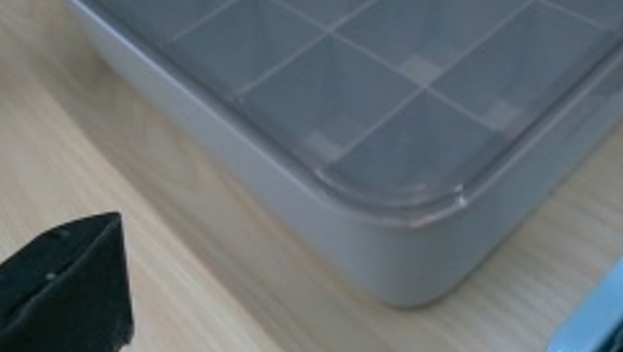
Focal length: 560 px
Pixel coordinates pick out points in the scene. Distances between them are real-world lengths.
point-to-point distance point column 58, row 257–point column 65, row 169	28.0 centimetres
point column 577, row 159 ↔ point column 492, row 337 distance	9.9 centimetres
distance between point column 169, row 311 and point column 324, row 1	17.0 centimetres
shallower of point column 65, row 169 and point column 492, row 337	point column 492, row 337
farther item, point column 577, row 159 vs point column 301, row 156	point column 577, row 159
distance from camera to point column 58, row 257	7.5 centimetres
point column 169, row 311 camera distance	26.4 centimetres
point column 324, row 1 camera distance	28.6 centimetres
